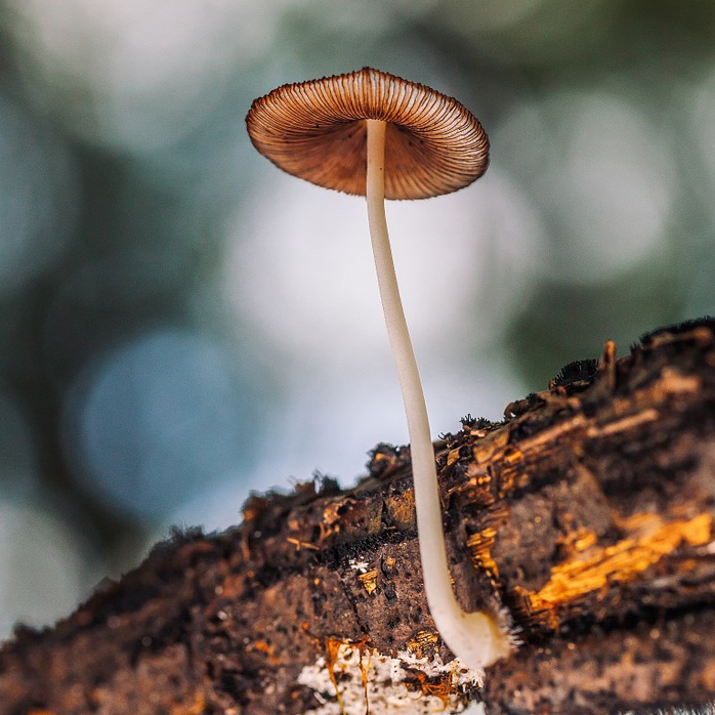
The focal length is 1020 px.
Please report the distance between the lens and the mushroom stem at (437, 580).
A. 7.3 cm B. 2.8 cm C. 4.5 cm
A. 7.3 cm
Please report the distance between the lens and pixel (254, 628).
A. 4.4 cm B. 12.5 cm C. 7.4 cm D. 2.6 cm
C. 7.4 cm
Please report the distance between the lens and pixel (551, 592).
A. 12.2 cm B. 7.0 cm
B. 7.0 cm
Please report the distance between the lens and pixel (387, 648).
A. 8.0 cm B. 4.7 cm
A. 8.0 cm
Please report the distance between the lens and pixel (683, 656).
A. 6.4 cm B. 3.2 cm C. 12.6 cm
A. 6.4 cm
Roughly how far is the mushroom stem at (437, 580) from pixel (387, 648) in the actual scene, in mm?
11 mm
